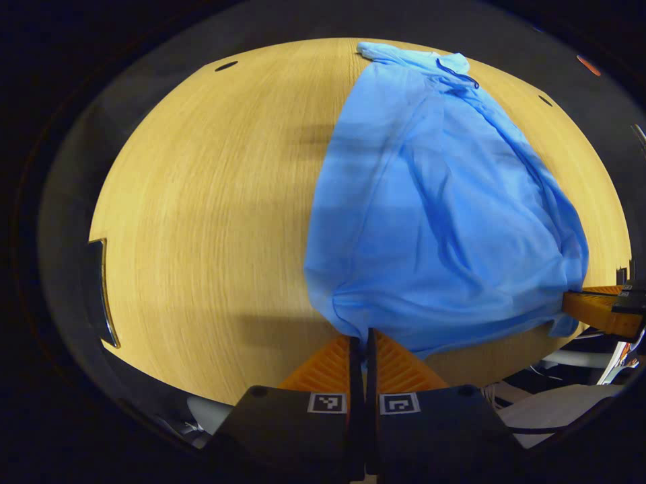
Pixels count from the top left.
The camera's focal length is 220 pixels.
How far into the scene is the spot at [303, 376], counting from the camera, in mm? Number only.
84
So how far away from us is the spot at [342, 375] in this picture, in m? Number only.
0.084
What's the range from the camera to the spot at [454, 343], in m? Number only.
0.126
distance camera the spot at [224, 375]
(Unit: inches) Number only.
5.1
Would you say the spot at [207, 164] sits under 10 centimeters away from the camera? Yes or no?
no
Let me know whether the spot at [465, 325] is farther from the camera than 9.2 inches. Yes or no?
no
